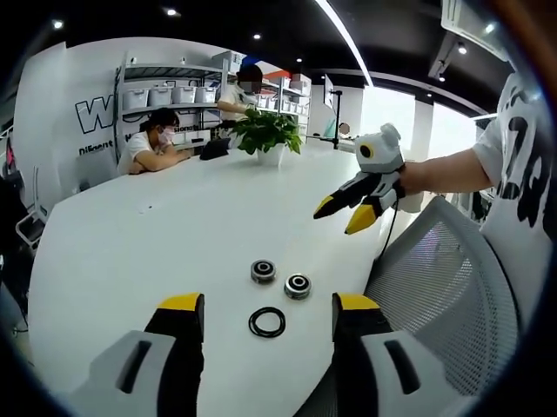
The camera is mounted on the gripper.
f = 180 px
Operator: From this vantage point, how far off is the spot at (320, 135)? Answer in meters. Digits only.
Robot: 2.04
Operator: In terms of distance to the camera, which is greater: the spot at (359, 99) or the spot at (414, 129)?
Robot: spot at (359, 99)
Operator: Give the depth of the spot at (174, 106) relative to the camera. Answer in meters. Digits only.
Robot: 1.69
Operator: How far is the spot at (320, 135) located from the spot at (196, 213)? Answer in meters. Digits only.
Robot: 1.96
Operator: Is the spot at (196, 213) more than 0.71 metres from where the picture was taken?
Robot: no
Operator: Is it the spot at (266, 193) or the spot at (227, 281) that's closer to the camera?
Robot: spot at (227, 281)
